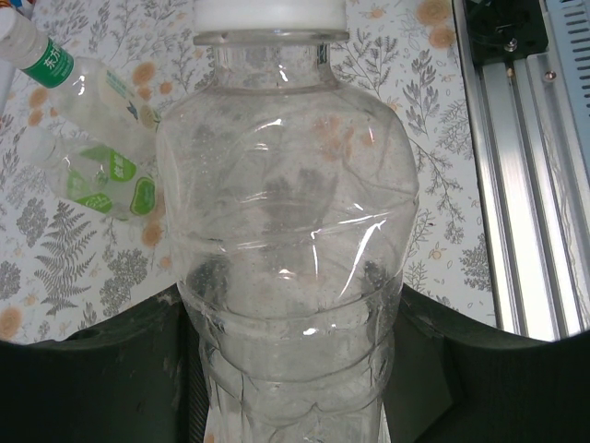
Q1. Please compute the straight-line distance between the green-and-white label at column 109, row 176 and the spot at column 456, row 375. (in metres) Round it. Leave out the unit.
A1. 0.38

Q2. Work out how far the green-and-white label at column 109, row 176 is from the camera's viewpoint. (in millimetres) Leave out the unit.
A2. 364

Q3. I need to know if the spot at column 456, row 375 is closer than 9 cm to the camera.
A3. yes

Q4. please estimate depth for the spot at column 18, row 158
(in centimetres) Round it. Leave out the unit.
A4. 55

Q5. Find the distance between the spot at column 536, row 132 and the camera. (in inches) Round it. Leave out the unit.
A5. 14

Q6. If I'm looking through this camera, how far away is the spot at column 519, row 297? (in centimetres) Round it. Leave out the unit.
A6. 32

